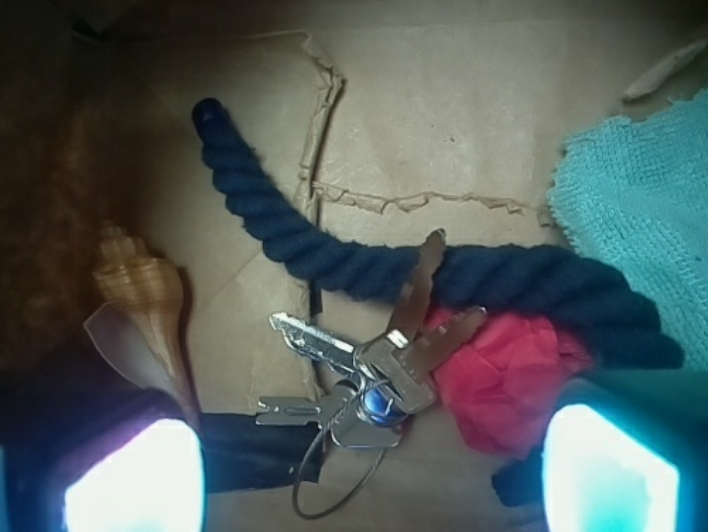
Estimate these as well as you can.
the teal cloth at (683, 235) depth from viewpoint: 13.9 cm
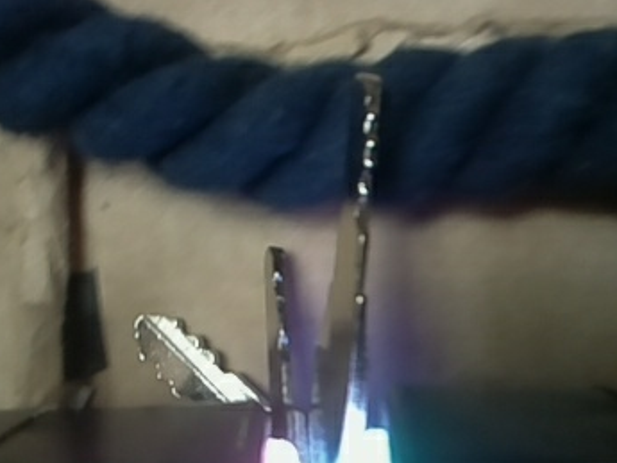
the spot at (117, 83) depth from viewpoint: 7.4 cm
